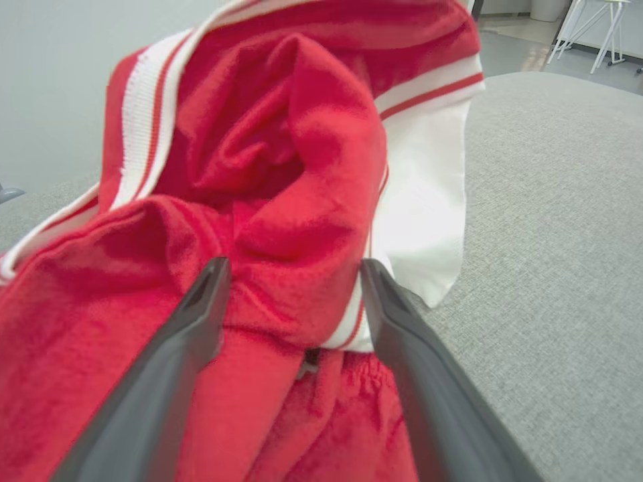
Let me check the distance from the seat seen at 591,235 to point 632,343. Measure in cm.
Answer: 9.5 cm
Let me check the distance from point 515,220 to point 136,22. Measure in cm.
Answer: 56.4 cm
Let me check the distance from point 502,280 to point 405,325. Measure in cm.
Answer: 16.9 cm
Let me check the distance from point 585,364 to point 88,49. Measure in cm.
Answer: 64.2 cm
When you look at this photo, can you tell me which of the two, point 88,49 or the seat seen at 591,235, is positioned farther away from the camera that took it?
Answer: Point 88,49
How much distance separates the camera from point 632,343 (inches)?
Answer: 8.0 in
